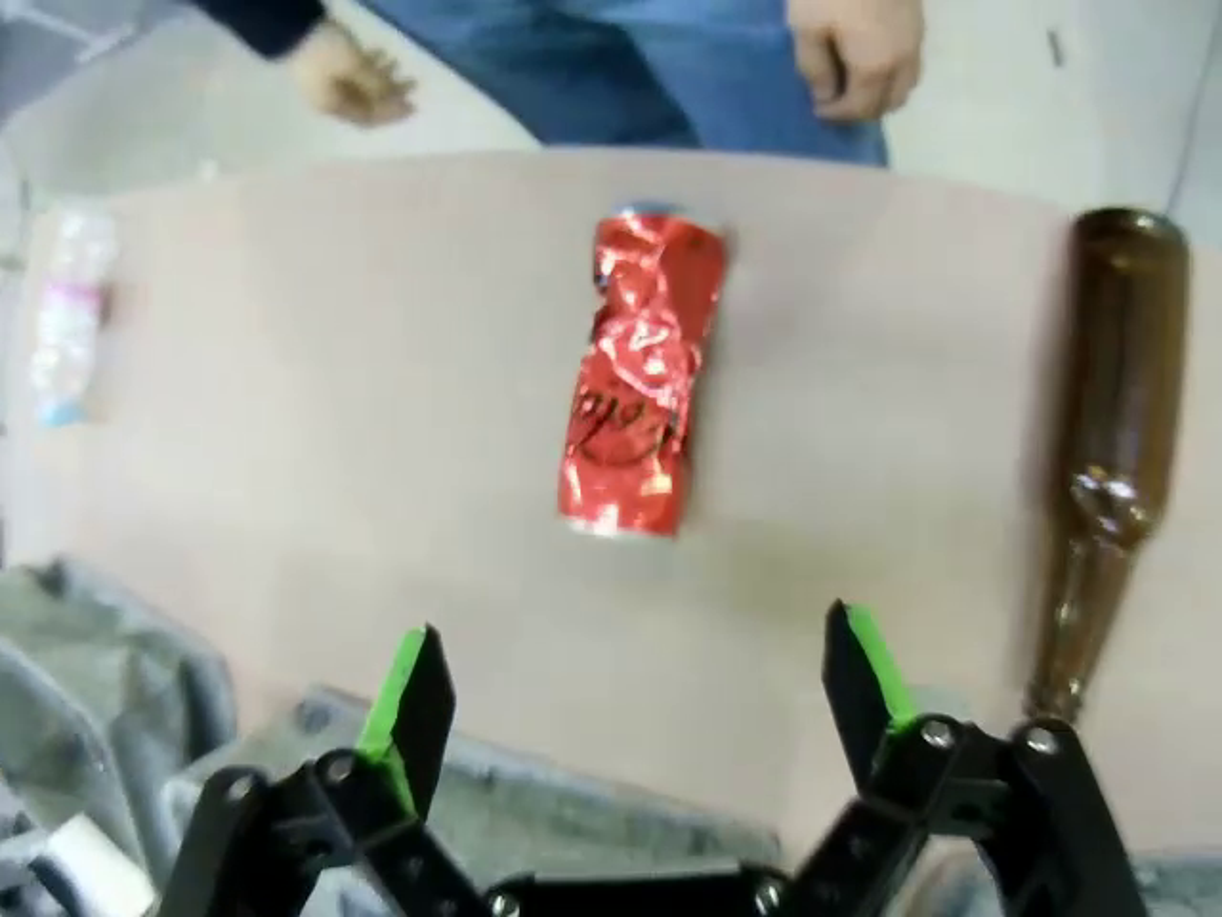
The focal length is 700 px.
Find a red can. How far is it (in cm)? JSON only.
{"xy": [640, 375], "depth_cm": 22.1}
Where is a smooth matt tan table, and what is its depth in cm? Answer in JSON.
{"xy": [289, 440], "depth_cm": 33.1}
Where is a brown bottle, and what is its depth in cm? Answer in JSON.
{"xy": [1117, 383], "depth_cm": 17.4}
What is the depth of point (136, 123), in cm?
136.6
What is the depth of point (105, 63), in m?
1.469
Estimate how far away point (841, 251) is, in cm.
23.2
